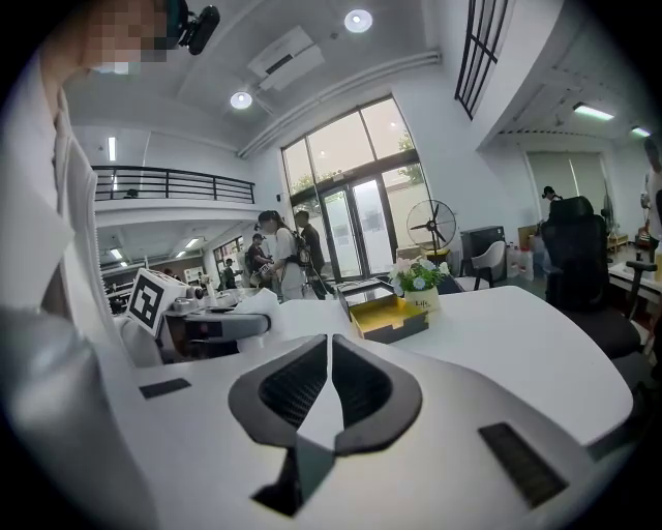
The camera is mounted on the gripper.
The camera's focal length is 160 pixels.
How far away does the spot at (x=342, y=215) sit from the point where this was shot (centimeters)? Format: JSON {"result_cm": 376.1}
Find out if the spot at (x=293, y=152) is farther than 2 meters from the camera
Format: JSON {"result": true}
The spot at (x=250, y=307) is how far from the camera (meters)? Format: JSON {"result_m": 0.193}
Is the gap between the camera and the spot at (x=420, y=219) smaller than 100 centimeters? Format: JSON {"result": false}
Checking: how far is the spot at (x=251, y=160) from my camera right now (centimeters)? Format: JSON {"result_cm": 447.7}
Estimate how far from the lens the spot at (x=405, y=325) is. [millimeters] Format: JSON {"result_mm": 368}
